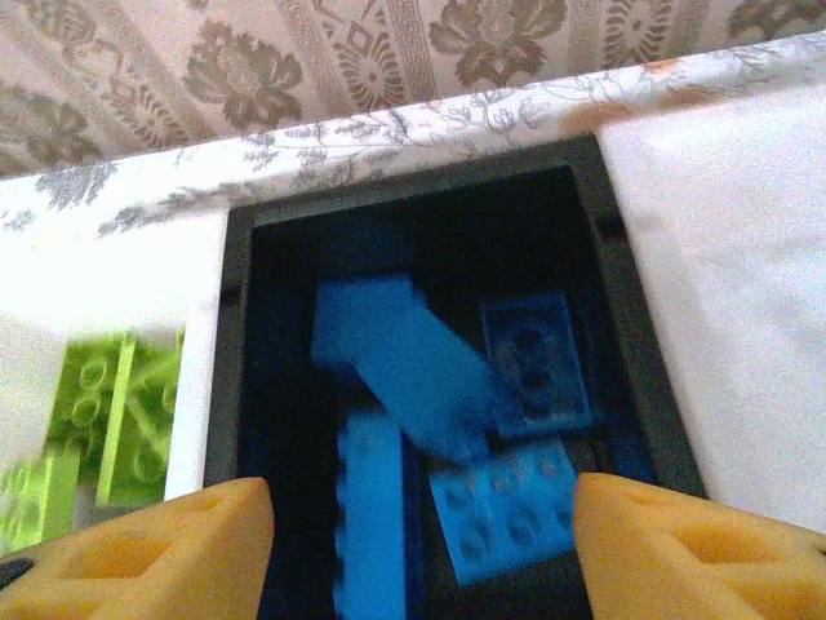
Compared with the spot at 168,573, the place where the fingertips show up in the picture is higher.
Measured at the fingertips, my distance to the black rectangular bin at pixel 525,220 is 10.2 centimetres.
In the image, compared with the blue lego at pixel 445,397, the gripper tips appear lower.
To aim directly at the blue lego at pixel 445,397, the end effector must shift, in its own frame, down.
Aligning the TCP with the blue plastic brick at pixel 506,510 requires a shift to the right.
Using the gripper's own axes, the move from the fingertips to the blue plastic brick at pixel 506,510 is 2.8 centimetres right, 5.6 centimetres down and 5.0 centimetres forward.
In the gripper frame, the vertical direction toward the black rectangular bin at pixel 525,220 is up.
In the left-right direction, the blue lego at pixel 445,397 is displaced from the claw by 0.9 centimetres right.
